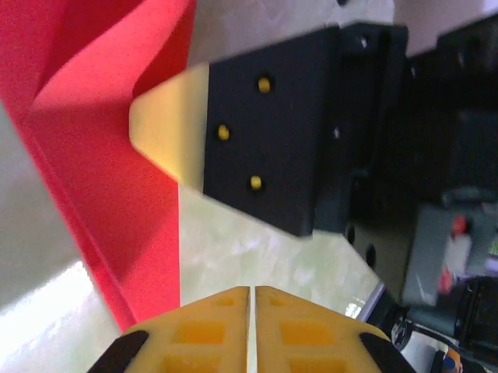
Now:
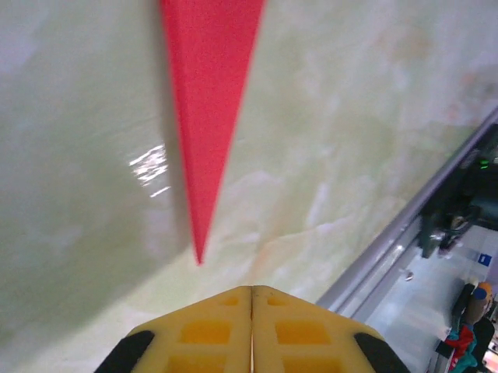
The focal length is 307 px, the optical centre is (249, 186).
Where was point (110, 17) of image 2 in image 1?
out of view
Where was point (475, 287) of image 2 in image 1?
[445, 354]
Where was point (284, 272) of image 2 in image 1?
out of view
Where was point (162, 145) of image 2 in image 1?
out of view
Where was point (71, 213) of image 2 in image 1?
out of view
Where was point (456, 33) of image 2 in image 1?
hidden
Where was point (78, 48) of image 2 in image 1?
out of view
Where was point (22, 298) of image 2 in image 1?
out of view
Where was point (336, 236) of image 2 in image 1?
out of view
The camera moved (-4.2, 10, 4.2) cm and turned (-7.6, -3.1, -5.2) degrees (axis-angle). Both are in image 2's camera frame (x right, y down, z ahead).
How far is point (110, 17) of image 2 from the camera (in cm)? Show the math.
In image 1: out of view, so can't triangulate
Estimated depth ≈ 7.1 cm
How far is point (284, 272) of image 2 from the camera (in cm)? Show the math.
In image 1: out of view, so can't triangulate
Estimated depth ≈ 15.5 cm
